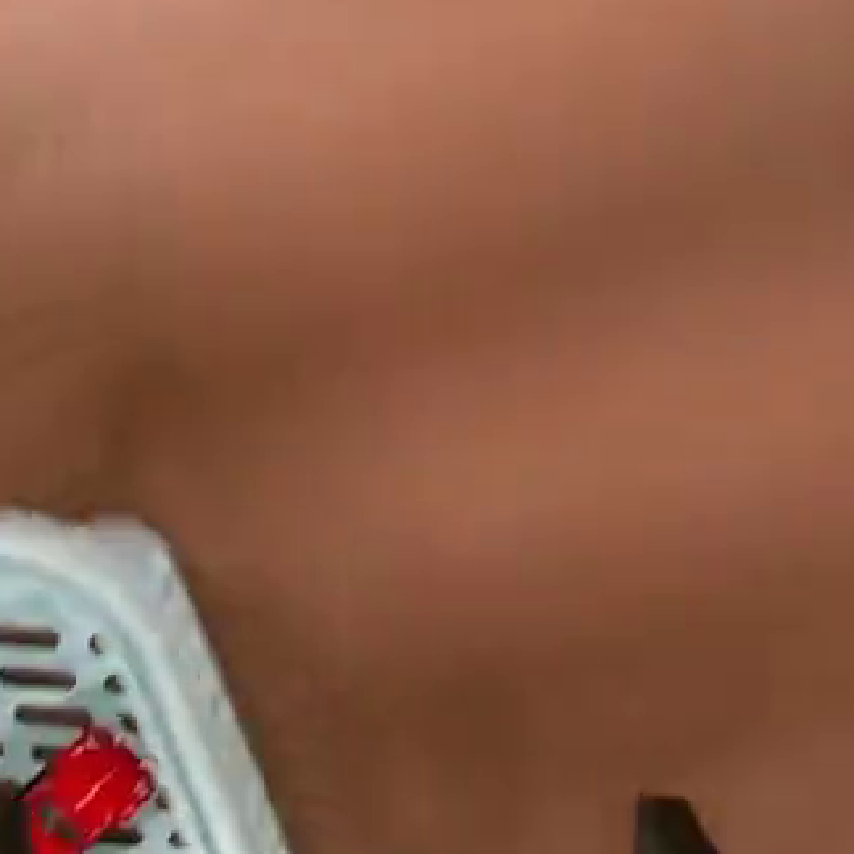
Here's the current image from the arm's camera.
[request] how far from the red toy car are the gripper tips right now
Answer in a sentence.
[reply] The gap is 35.7 centimeters.
